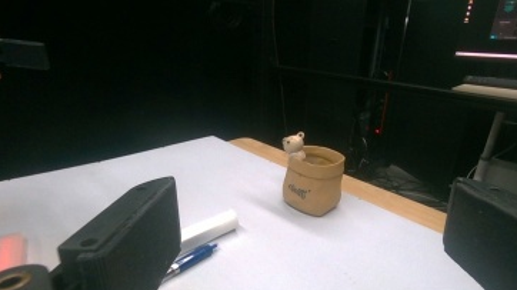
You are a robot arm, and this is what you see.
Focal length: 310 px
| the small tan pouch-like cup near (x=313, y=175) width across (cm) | 7.4 |
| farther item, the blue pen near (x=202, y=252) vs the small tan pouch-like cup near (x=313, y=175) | small tan pouch-like cup |
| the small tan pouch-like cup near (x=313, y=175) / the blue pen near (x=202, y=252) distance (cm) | 16.7 |
